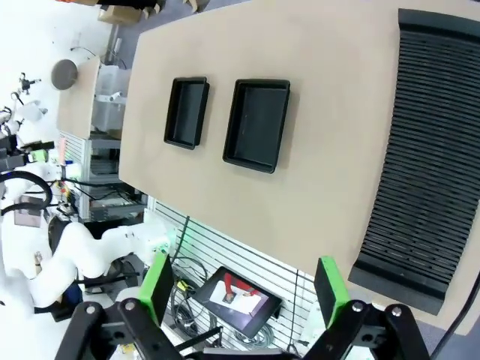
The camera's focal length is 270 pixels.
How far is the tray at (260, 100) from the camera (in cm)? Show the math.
Physical size ≈ 19.1 cm
Edge pixels: (248, 167), (264, 80)
Apparent size = sqrt((264 - 248)^2 + (167 - 80)^2) = 88 px
Depth = focal length * physical size / apparent size = 270 * 19.1 / 88 = 58.6 cm
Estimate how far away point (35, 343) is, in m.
1.88
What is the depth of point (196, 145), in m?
0.68
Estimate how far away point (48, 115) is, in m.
2.65
